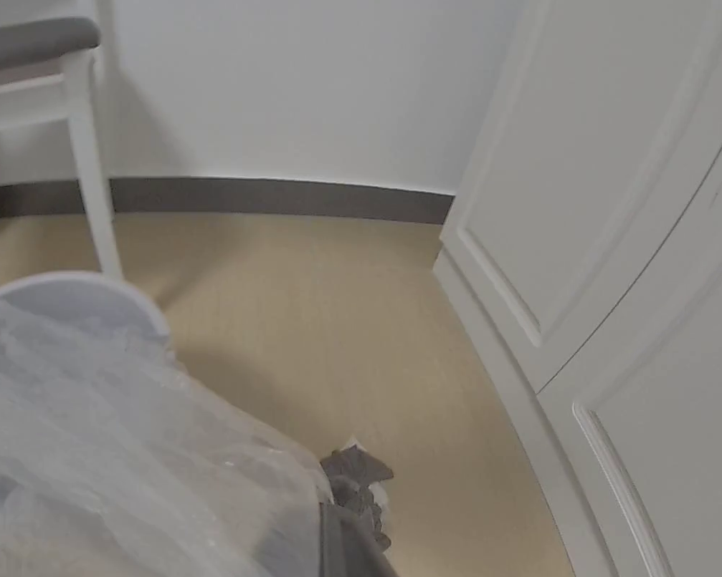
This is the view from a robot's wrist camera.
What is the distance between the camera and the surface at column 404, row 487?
It's roughly 0.451 metres from the lens.

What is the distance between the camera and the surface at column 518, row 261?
It's roughly 0.568 metres from the lens.

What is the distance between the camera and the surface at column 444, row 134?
It's roughly 0.869 metres from the lens.

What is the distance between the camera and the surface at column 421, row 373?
It's roughly 0.614 metres from the lens.

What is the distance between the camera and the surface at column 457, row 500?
It's roughly 0.453 metres from the lens.

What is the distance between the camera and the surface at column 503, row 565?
It's roughly 0.395 metres from the lens.

